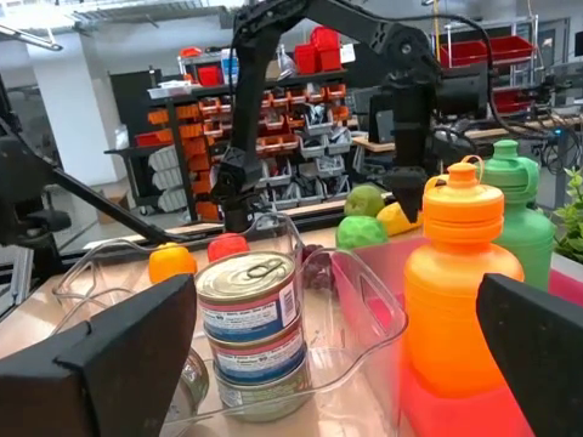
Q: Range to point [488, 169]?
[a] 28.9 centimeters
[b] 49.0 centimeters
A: a
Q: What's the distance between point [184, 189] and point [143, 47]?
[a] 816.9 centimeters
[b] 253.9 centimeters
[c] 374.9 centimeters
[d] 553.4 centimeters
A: b
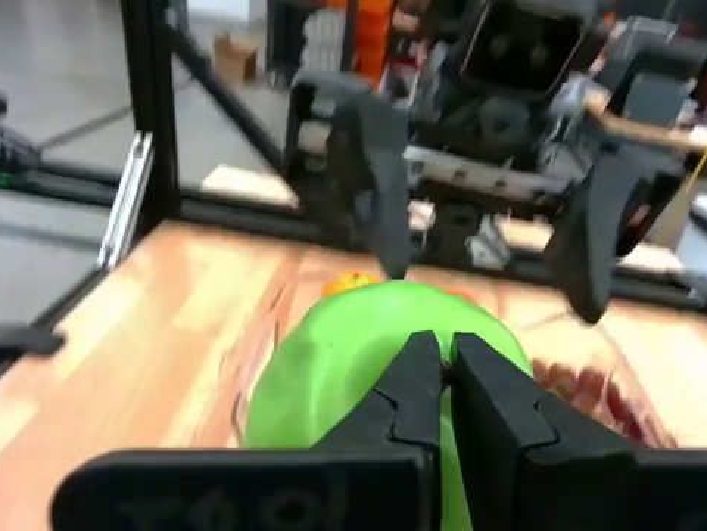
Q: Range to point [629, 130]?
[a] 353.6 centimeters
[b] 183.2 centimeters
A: b
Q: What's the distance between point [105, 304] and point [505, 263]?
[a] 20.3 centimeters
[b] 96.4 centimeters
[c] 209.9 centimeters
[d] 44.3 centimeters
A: d
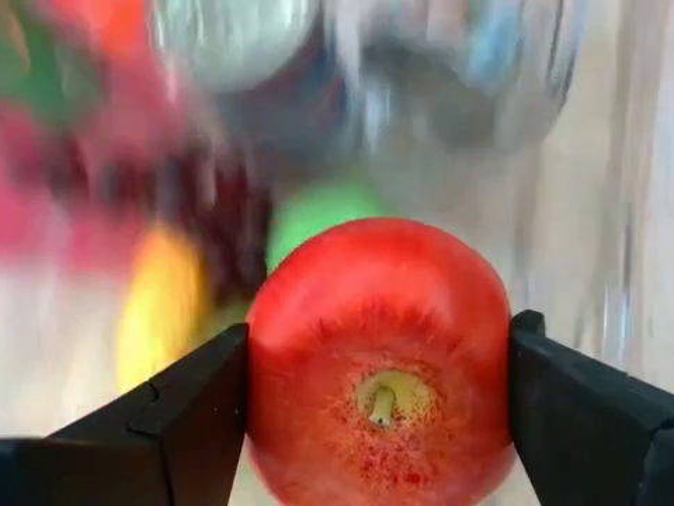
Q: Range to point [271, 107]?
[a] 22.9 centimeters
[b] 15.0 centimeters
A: a
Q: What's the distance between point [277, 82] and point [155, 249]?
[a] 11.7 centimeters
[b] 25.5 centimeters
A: a
